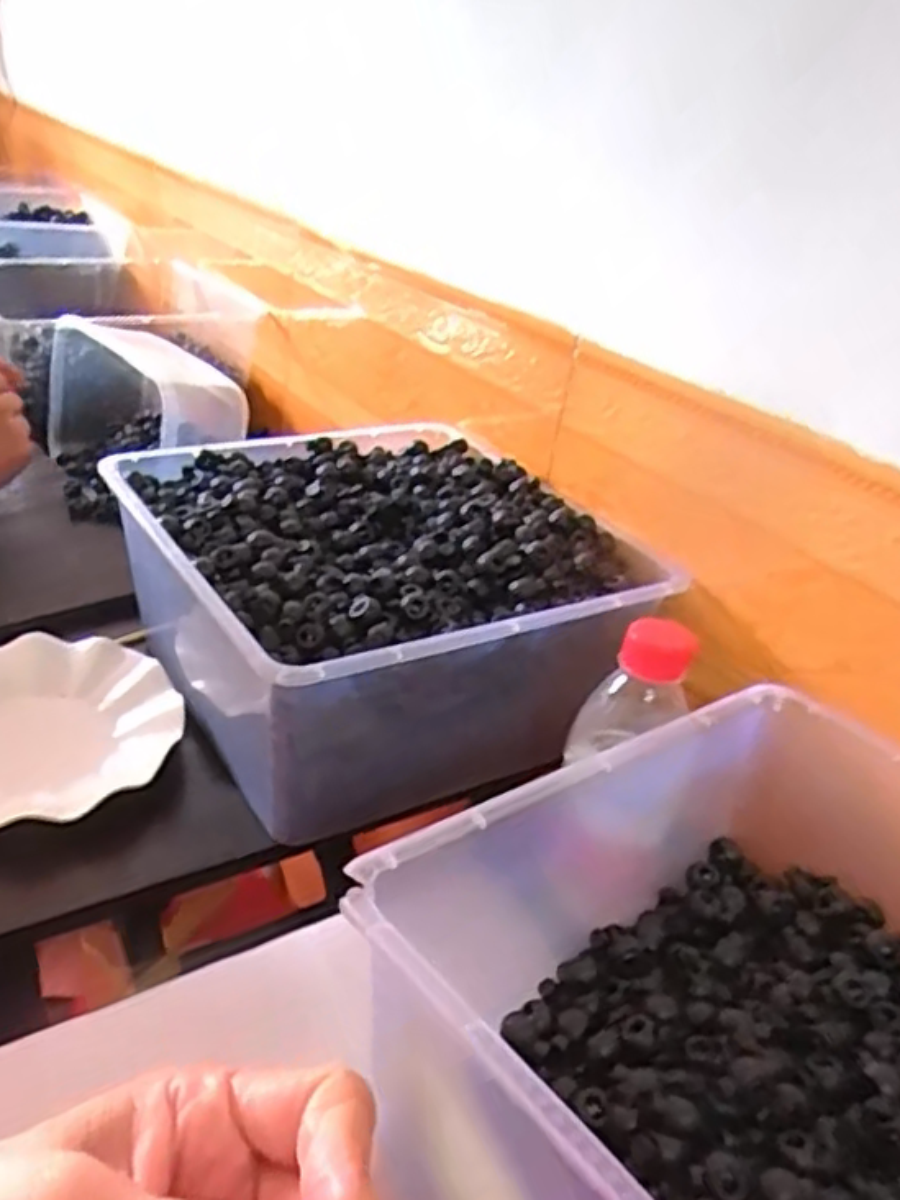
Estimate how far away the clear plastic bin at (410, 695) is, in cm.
66.2
